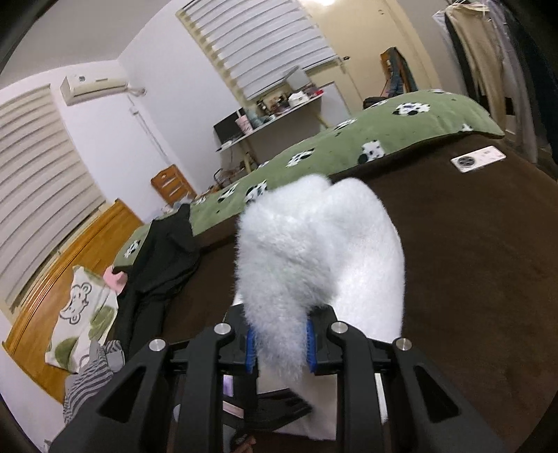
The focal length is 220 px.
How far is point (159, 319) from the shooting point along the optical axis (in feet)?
1.789

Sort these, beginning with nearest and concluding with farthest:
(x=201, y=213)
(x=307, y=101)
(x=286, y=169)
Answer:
(x=286, y=169) → (x=201, y=213) → (x=307, y=101)

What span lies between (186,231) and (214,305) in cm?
37.5

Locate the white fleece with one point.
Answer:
[314, 250]

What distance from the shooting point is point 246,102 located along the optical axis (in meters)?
1.774

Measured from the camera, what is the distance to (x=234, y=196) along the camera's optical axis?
0.752 metres

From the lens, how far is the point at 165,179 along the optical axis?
6.296ft

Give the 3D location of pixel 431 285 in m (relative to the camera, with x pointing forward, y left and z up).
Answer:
(0.254, -0.227, -0.080)

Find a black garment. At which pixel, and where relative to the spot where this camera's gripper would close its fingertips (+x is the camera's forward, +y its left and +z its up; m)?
(164,258), offset (0.615, 0.440, -0.065)

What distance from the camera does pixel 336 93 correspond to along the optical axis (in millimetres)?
1632

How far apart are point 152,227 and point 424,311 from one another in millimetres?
1004

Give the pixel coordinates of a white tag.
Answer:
[477, 159]

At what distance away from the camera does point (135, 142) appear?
1.684 metres

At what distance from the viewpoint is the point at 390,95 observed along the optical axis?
50.52 inches

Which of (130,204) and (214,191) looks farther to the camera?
(214,191)

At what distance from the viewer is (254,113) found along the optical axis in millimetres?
1746

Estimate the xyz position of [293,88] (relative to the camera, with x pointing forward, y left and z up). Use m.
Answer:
(1.547, -0.126, 1.227)

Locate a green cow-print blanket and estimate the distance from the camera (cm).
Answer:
(349, 150), 55.8 cm

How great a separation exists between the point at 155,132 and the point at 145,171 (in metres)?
0.579

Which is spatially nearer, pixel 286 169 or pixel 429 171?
pixel 429 171

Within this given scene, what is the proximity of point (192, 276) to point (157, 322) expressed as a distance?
0.214 metres
